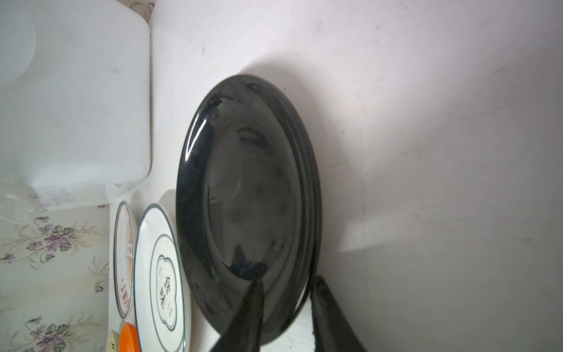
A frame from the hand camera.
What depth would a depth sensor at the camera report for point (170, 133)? 25.1 cm
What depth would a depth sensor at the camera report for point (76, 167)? 23.2 cm
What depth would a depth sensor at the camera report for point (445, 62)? 6.5 cm
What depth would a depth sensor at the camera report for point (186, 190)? 16.4 cm
